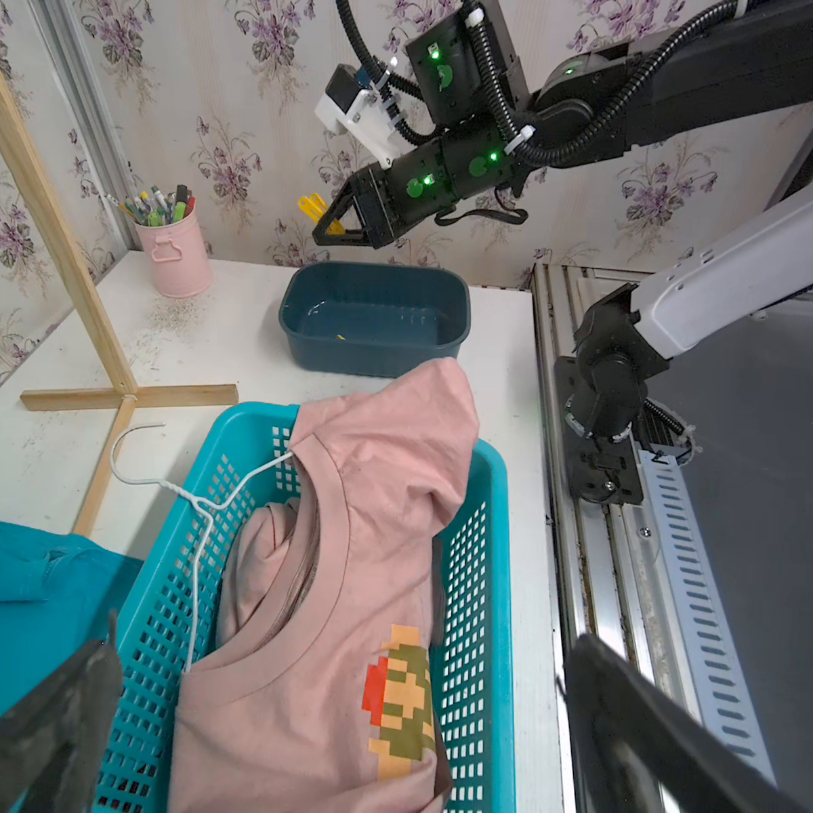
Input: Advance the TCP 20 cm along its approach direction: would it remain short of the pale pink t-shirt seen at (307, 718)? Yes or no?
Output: No.
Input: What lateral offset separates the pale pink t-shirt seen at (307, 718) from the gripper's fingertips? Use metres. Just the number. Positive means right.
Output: -0.024
